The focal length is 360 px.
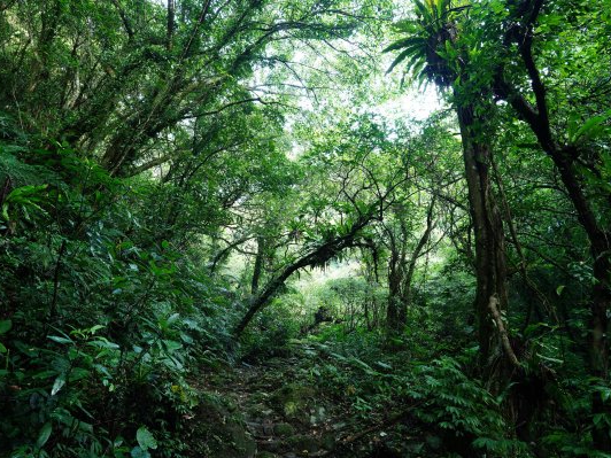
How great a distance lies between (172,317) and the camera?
8.18ft

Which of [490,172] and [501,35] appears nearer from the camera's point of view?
[501,35]

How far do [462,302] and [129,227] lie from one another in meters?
7.18

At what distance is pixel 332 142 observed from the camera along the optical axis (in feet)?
26.8

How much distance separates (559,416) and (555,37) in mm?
3425

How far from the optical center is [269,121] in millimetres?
9958

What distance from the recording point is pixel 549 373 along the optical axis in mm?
3528

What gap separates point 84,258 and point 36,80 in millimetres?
5390

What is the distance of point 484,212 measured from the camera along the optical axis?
464cm

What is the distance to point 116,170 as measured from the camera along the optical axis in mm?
6023

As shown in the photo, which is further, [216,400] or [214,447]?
[216,400]

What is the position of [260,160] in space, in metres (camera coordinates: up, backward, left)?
(1.98, -10.18, 1.31)

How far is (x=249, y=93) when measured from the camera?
10.2 m

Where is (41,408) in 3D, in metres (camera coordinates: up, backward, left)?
(-1.00, -1.95, 1.48)

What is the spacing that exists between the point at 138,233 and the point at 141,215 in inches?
35.3

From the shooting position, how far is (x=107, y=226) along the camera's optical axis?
440 cm

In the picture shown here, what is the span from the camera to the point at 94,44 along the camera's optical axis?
670 cm

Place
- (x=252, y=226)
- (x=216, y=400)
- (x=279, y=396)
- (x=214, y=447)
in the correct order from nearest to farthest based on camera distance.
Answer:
(x=214, y=447) < (x=216, y=400) < (x=279, y=396) < (x=252, y=226)

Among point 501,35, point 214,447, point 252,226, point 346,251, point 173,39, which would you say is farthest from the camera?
point 252,226

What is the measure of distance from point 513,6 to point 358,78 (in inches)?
303

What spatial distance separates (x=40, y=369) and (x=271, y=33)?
8.71m

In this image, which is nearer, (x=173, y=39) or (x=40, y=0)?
(x=40, y=0)

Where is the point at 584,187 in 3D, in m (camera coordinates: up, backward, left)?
(0.52, -4.56, -3.48)
